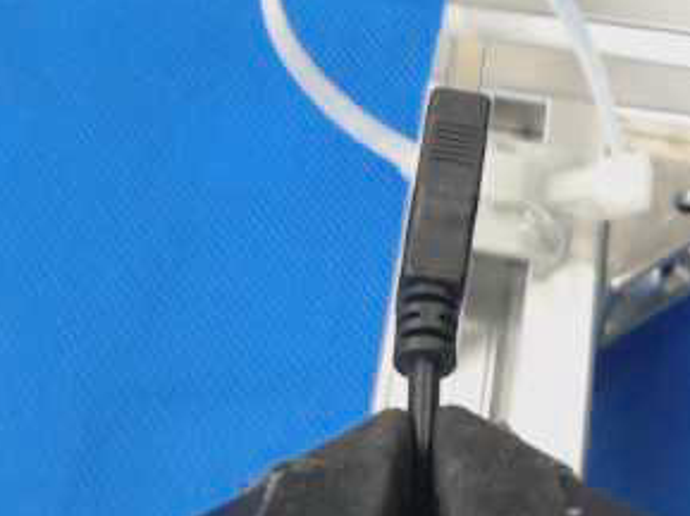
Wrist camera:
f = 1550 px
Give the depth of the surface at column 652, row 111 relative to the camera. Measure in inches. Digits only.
8.9
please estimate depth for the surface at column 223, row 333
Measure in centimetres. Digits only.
23.8
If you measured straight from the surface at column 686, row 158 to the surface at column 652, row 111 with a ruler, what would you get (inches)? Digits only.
0.3
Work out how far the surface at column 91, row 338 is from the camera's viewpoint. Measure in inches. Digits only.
9.4
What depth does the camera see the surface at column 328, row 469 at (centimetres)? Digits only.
12.2
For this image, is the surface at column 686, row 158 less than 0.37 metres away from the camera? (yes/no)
Yes.
